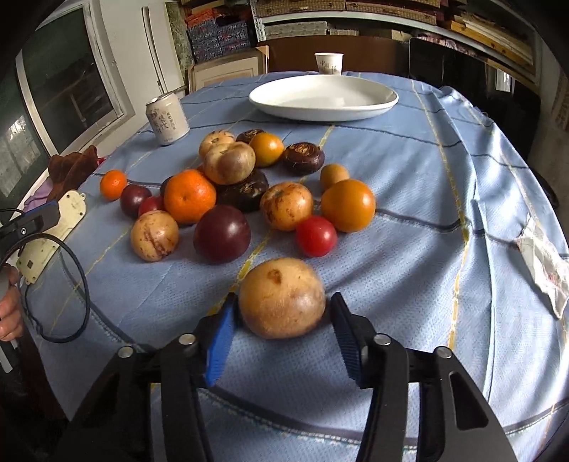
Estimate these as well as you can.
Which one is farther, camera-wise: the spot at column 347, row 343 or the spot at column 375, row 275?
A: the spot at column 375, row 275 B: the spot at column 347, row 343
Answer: A
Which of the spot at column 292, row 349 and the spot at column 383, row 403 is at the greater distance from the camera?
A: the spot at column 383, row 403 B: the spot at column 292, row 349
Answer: B
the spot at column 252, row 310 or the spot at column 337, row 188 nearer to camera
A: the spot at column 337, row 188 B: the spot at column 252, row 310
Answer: B
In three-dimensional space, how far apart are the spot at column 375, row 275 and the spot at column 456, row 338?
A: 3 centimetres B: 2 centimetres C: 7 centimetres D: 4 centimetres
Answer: C
